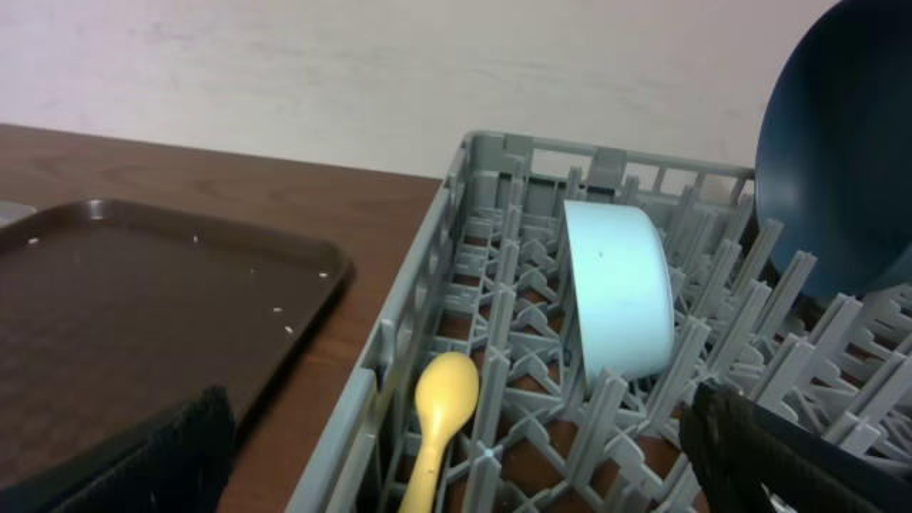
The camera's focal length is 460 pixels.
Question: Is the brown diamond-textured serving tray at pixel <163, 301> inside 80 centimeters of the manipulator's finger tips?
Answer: Yes

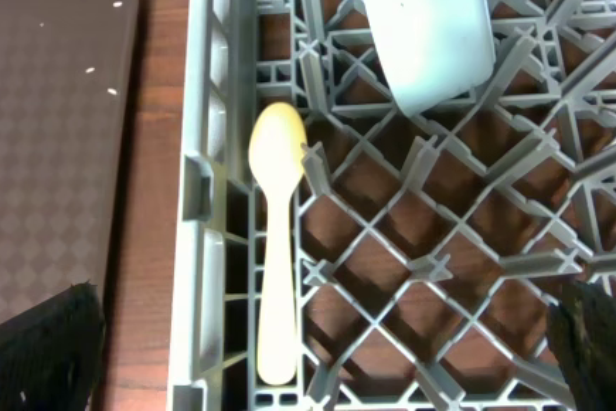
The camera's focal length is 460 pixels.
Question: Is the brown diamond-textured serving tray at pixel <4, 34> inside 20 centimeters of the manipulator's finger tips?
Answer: No

